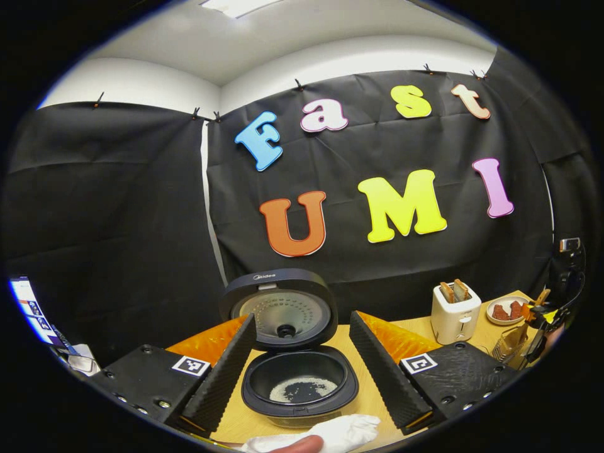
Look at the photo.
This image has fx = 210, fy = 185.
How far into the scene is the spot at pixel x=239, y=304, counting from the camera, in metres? About 0.312 m
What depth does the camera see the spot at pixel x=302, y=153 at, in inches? About 34.3 in
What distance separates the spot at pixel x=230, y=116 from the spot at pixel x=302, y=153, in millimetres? About 572 mm
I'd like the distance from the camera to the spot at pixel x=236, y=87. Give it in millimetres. About 1215 mm
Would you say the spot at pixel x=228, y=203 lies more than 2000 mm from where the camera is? No
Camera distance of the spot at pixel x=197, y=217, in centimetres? About 90.7 cm
